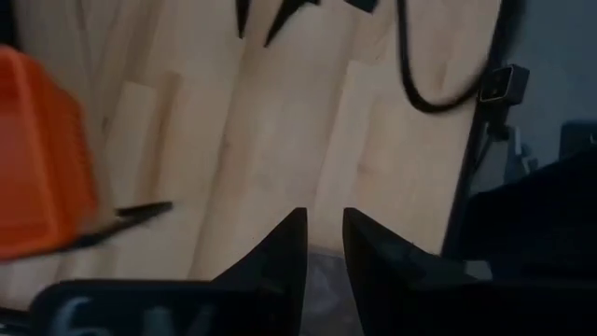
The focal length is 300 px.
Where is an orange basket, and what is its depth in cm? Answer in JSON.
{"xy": [48, 200], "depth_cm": 17.3}
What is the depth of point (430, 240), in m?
0.446
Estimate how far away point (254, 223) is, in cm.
41.0
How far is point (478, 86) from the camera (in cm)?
44.1
